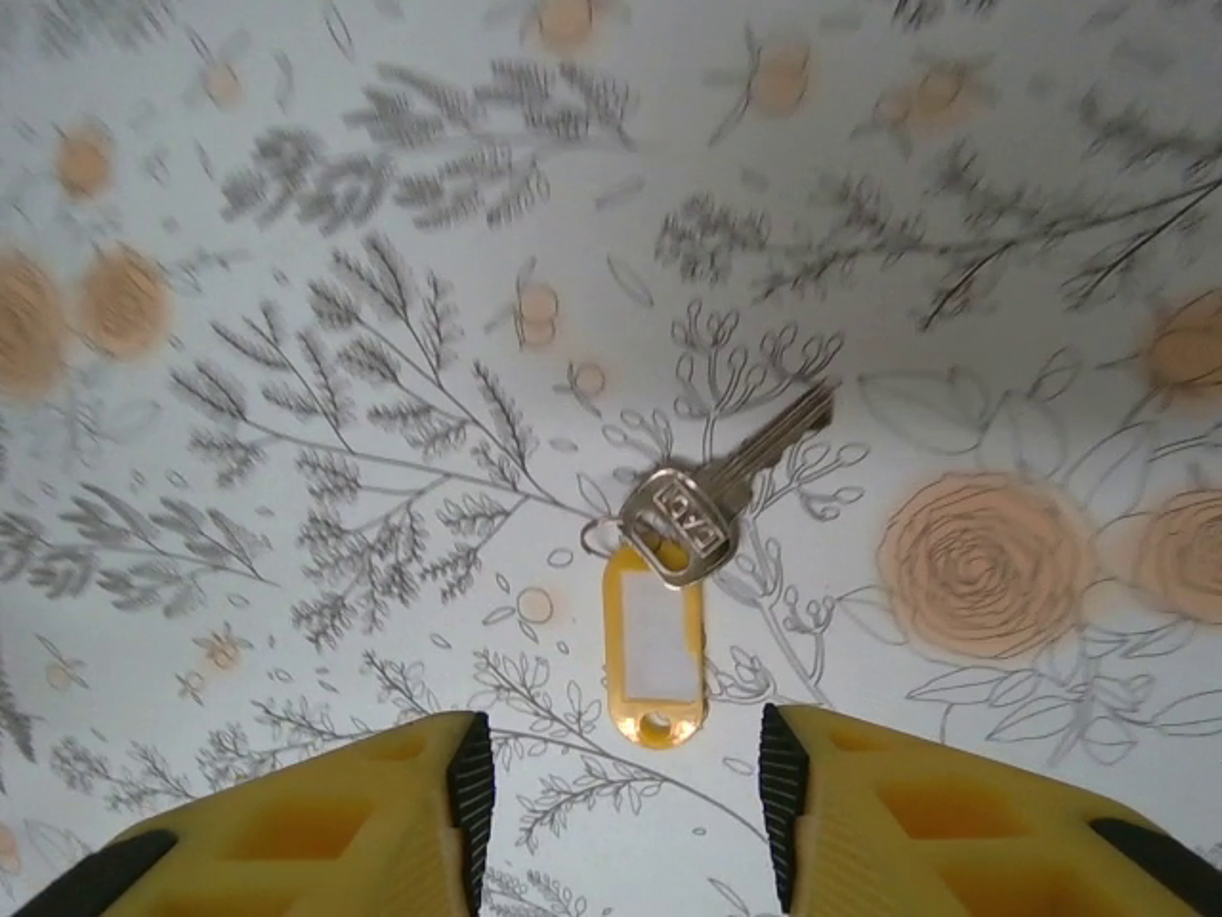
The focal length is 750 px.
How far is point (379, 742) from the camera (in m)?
0.079
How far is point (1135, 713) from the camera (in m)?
0.144
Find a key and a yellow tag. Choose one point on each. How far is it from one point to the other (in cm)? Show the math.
Key: at (680, 514), depth ≈ 16.2 cm
Yellow tag: at (652, 619), depth ≈ 16.8 cm
Gap across the image ≈ 2.5 cm
Depth gap = 16.8 − 16.2 = 0.6 cm
Distance = √(gap across the image² + depth gap²) = √(2.5² + 0.6²) = 2.6 cm
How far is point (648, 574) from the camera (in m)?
0.167
